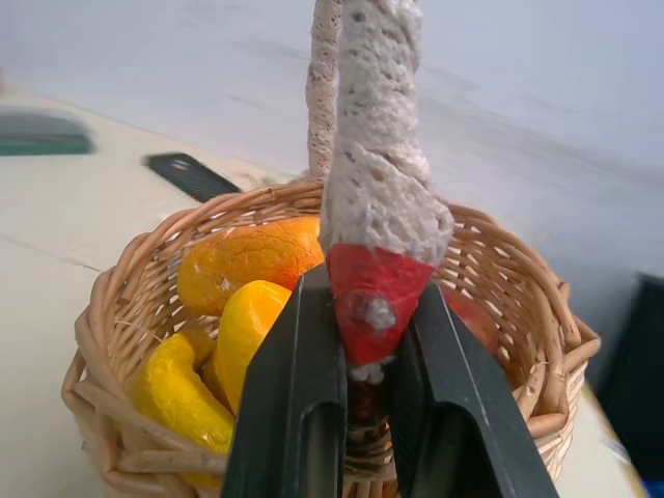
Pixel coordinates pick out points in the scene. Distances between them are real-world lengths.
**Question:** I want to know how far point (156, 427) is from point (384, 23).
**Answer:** 12 cm

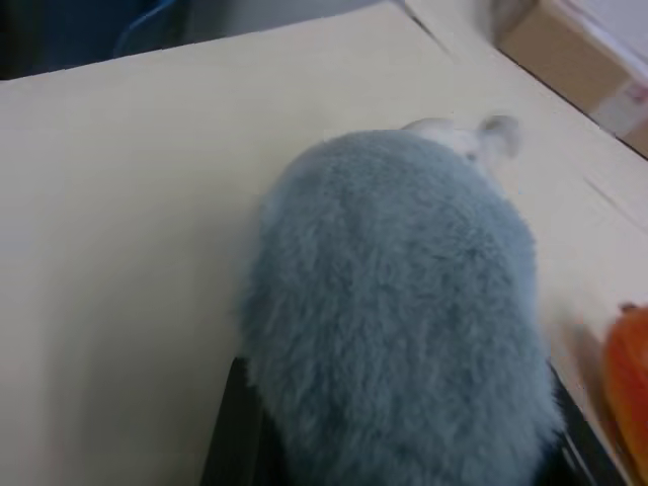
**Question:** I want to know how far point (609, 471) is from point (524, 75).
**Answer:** 32 cm

